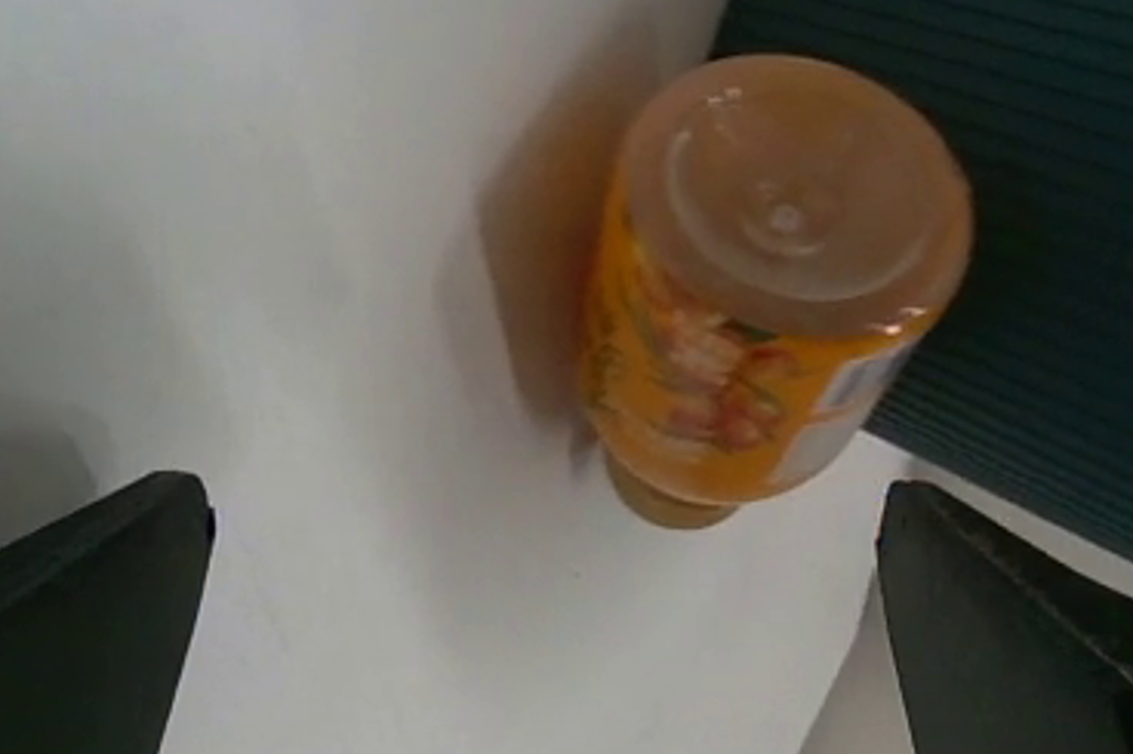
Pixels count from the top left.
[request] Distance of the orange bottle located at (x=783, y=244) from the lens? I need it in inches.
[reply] Approximately 8.1 in.
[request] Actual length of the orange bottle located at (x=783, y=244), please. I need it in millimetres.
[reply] Approximately 93 mm.
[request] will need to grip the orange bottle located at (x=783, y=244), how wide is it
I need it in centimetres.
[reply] Approximately 5.9 cm.
